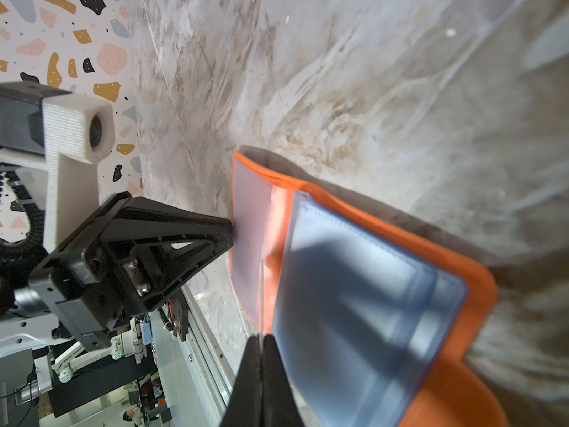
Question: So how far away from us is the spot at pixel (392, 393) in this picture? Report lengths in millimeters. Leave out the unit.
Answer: 88

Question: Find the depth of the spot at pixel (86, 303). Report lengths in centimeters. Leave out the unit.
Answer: 12.7

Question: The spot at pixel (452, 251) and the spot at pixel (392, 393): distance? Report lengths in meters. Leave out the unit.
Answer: 0.051

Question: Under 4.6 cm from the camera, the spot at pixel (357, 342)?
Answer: no

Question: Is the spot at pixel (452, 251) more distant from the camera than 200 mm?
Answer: no

